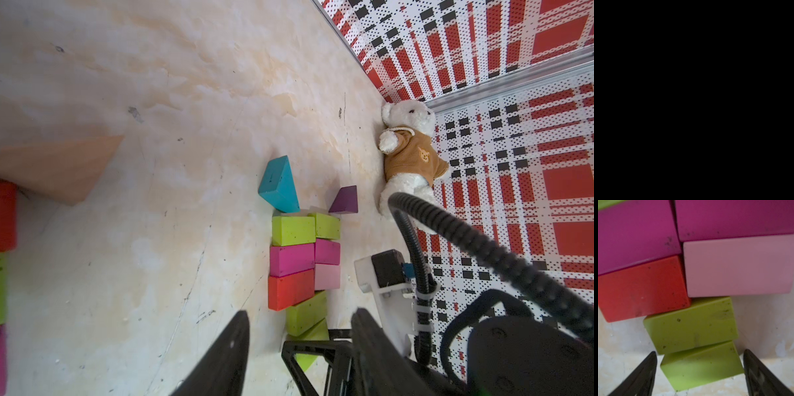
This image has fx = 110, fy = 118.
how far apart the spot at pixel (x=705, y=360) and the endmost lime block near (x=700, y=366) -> about 0.7 cm
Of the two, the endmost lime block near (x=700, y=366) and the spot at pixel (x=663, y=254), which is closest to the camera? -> the spot at pixel (x=663, y=254)
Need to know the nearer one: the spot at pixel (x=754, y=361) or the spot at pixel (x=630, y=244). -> the spot at pixel (x=630, y=244)
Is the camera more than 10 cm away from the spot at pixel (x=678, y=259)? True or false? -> false
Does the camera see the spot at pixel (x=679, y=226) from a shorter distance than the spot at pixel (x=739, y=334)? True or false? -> true
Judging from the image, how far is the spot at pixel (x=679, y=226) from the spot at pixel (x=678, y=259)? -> about 1.6 cm
